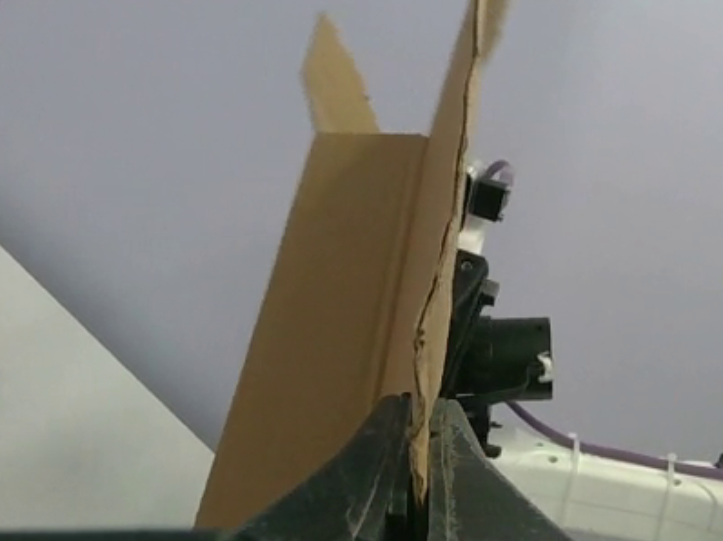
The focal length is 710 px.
<question>How far is the white bench @ [24, 416] from the spot at [200, 2]?</question>
<answer>430 mm.</answer>
<question>How far is the spot at [380, 501] from the spot at [284, 518]?</question>
<answer>12 mm.</answer>
<question>How far is the spot at [642, 24] from the spot at [17, 369]?</question>
<answer>664 mm.</answer>
<question>How far is the spot at [556, 478] from the spot at [238, 298]?</question>
<answer>451 mm.</answer>
<question>Estimate how far from the lens the spot at [380, 501] is.</question>
<answer>87 mm.</answer>
<question>How far away from the viewer does the white bench @ [24, 416] sit?</question>
<answer>638 mm.</answer>
<question>The spot at [284, 518] is how far from the camera?</question>
<answer>82 mm.</answer>
